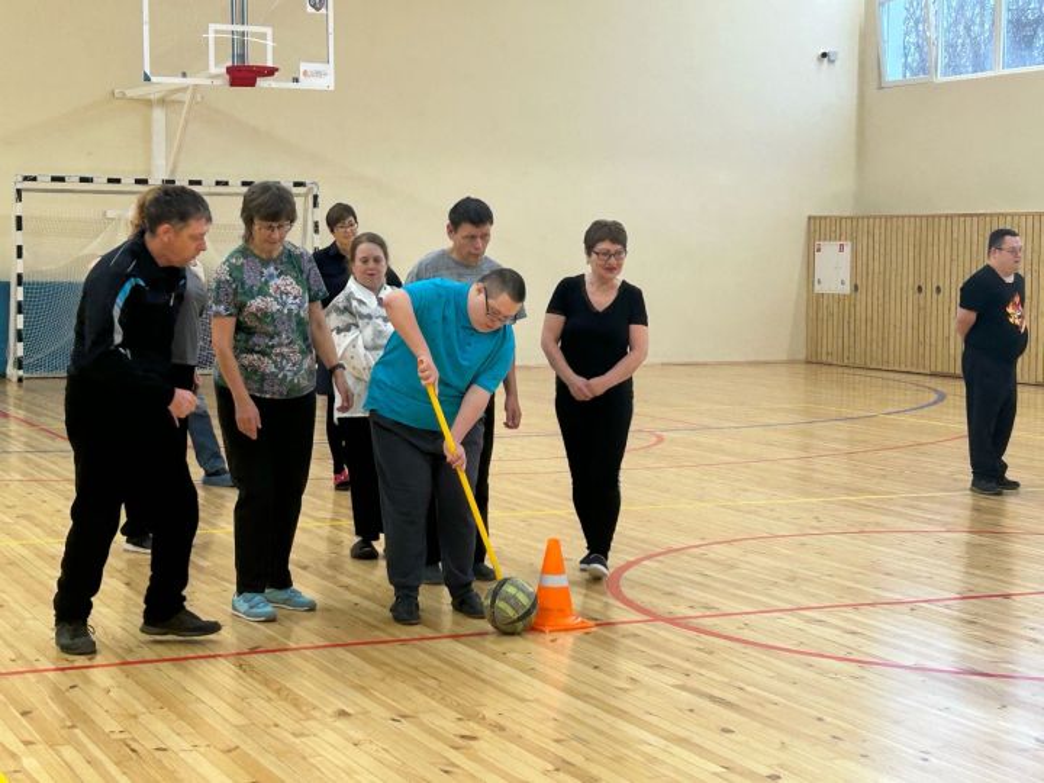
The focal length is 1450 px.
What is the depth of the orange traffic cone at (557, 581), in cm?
539.5
